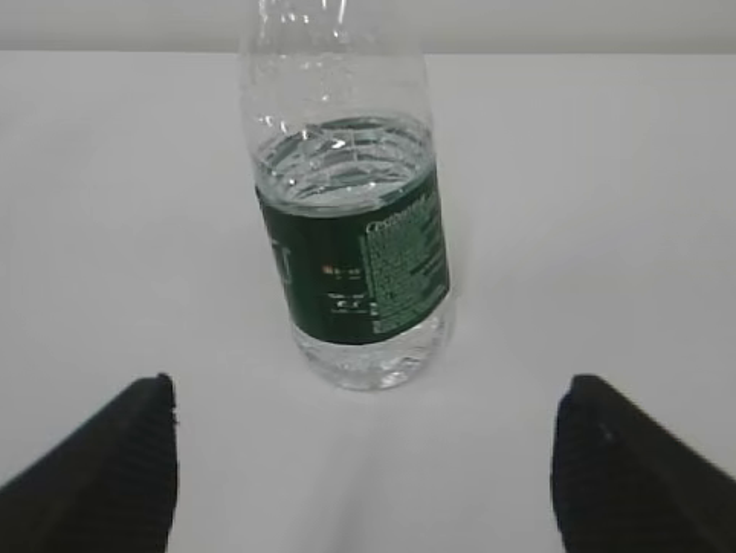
Give the 3D distance separating the point at <506, 287> and the point at <264, 388>.

10.6 centimeters

Which object lies further away from the lens, the point at <634, 26> or the point at <506, 287>?

the point at <634, 26>

Compared with the point at <220, 524>, is the point at <264, 388> closer to the camera? True or false?

false

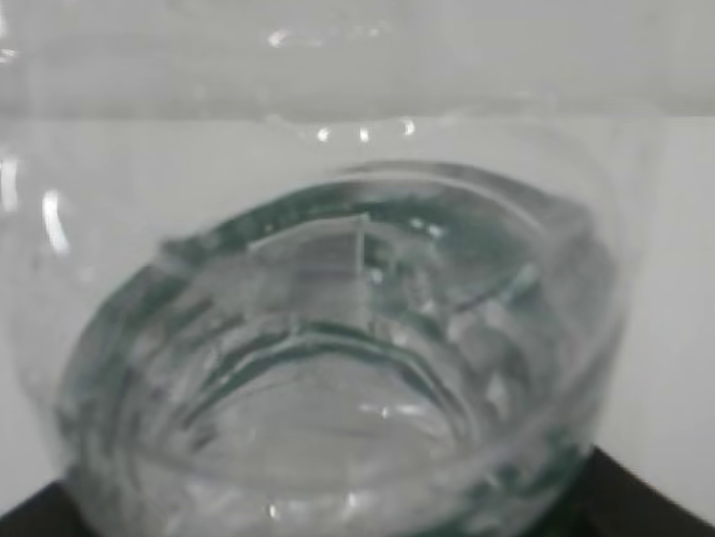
Give the 3D distance separating the point at <213, 8> and the point at <208, 207>.

13.3 centimeters

Which object lies further away from the lens, the point at <213, 8> or the point at <208, 207>?

the point at <213, 8>

Compared with the point at <482, 77>, is the point at <229, 254> closer to the camera? True or false?

true

